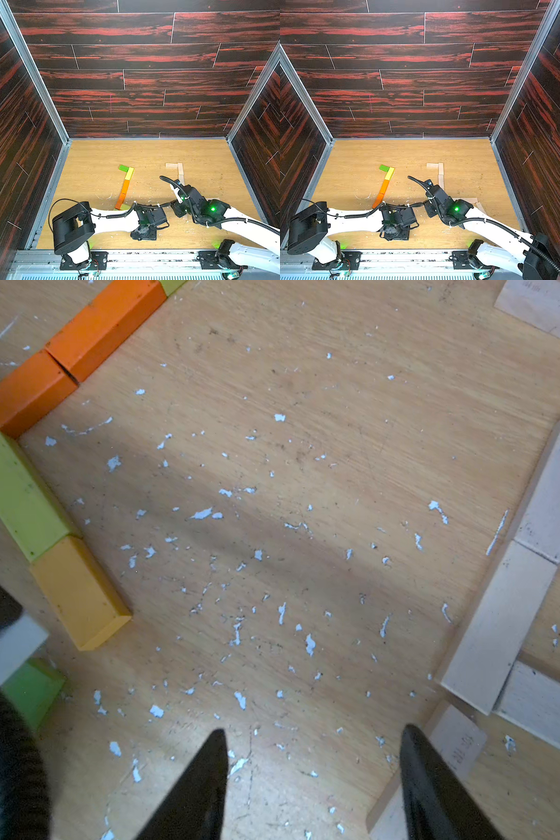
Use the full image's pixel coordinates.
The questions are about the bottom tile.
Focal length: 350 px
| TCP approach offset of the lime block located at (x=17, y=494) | 14.8 centimeters. |
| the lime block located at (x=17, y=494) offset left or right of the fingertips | 18.5 centimeters left. |
